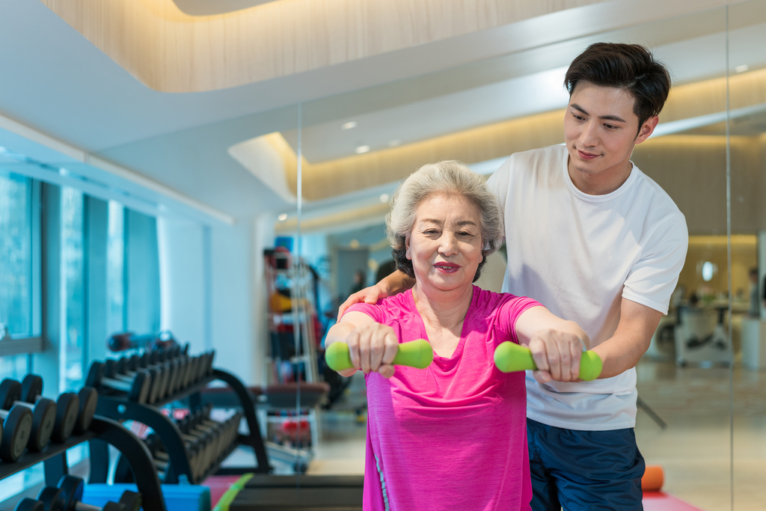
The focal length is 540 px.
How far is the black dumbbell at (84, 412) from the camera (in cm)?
232.8
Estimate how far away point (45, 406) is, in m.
2.188
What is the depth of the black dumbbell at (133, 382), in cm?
333.2
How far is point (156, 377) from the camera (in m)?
3.373
